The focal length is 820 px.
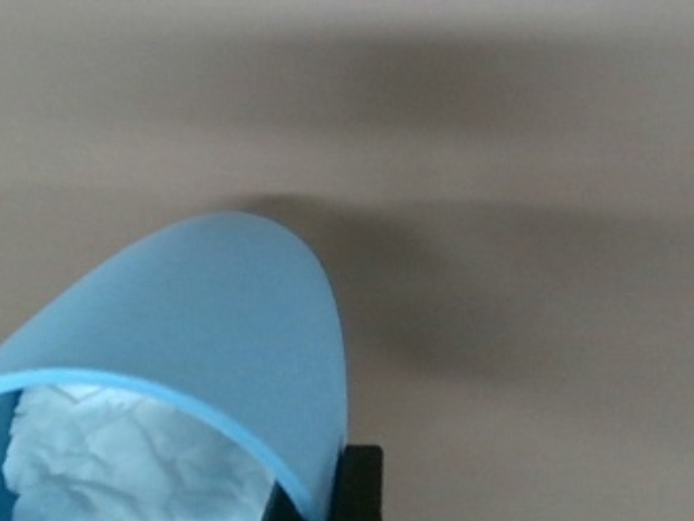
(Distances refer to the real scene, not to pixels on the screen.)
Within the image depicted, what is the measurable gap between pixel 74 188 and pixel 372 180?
9.6cm

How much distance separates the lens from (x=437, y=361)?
27.9cm

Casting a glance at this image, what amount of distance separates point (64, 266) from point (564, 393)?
0.568 ft

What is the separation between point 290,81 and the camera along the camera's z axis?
0.804 ft

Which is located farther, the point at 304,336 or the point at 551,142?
the point at 551,142

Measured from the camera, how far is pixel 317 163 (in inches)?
10.02

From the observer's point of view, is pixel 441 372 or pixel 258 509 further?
pixel 441 372

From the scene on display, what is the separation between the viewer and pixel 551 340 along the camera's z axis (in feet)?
0.889

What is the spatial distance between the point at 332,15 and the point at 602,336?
135 millimetres

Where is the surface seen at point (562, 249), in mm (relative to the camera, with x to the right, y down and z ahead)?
(68, -4, 258)

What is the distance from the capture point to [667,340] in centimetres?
26.7

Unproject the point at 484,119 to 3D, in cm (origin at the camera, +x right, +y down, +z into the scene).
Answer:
(4.2, -4.3, 24.3)

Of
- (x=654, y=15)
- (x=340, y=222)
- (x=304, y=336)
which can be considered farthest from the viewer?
(x=340, y=222)

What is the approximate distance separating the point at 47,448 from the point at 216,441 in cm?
3.4

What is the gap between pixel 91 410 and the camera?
0.175 metres

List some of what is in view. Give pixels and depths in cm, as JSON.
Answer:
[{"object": "paper-stuffed cup", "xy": [152, 427], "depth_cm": 17.5}]

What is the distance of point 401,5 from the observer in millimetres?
232

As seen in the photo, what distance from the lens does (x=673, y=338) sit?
10.49 inches
